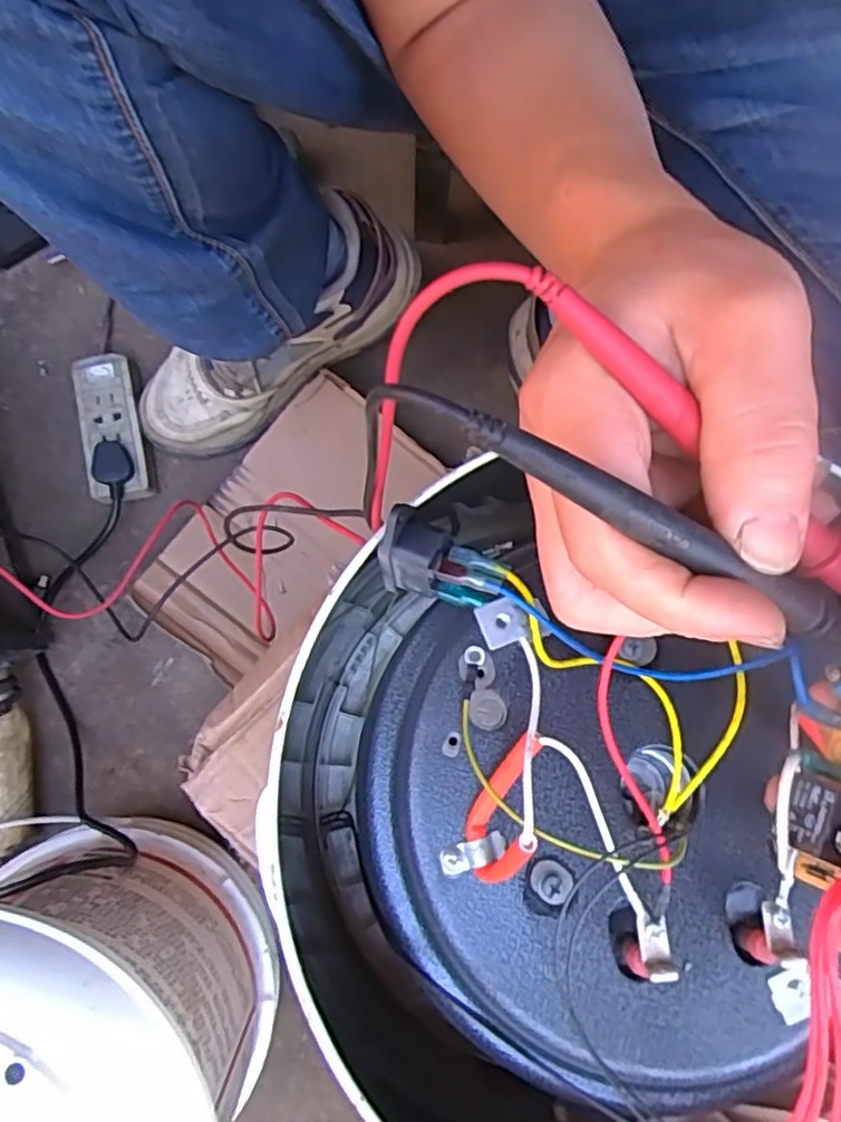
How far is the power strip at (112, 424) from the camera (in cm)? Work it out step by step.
Opposite edges: (98, 355), (126, 500)
Real span: about 13.5 cm
Span in the image = sqrt((126 - 98)^2 + (500 - 355)^2) = 148 px
Focal length: about 700 px
Depth = focal length * real span / span in the image = 700 * 13.5 / 148 = 63.9 cm
